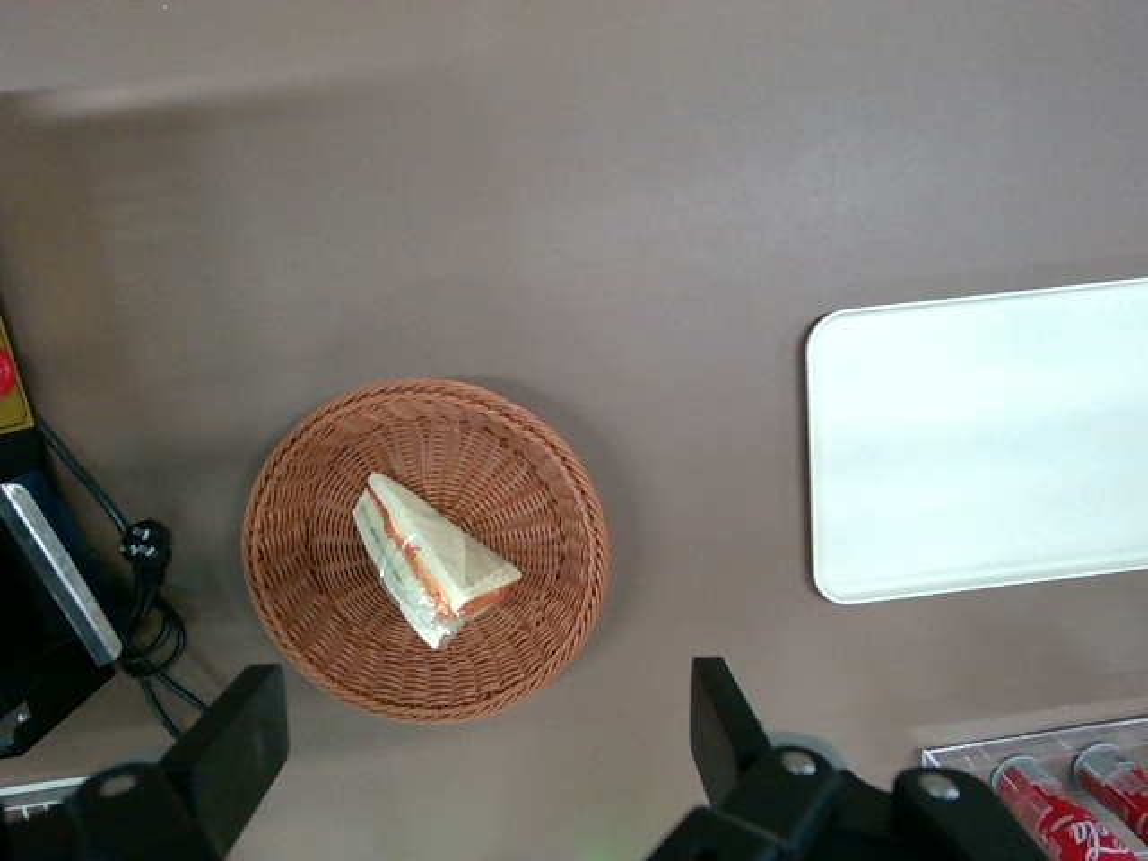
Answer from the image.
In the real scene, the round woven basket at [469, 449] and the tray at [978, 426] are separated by forty-four centimetres, point to point.
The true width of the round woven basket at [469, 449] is twenty-nine centimetres.
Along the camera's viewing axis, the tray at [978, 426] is sixty-one centimetres out.
